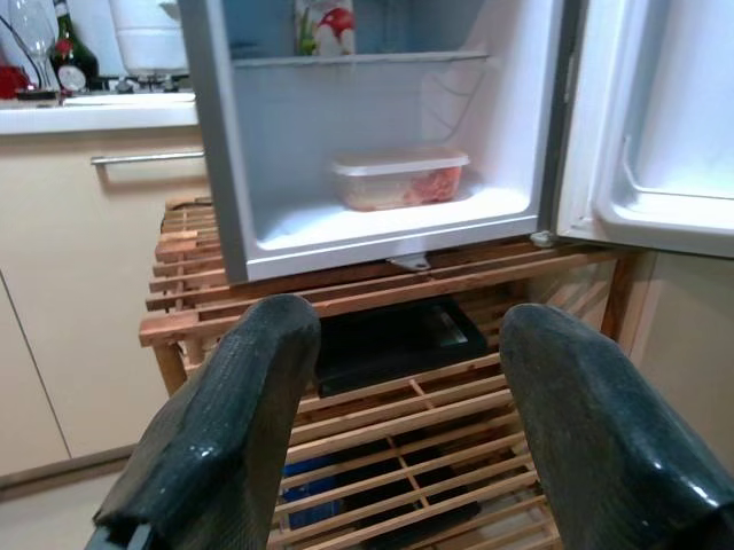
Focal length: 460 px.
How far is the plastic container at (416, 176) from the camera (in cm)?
59.6
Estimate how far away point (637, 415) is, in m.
0.061
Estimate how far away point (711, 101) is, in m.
0.425
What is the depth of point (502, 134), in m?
0.605
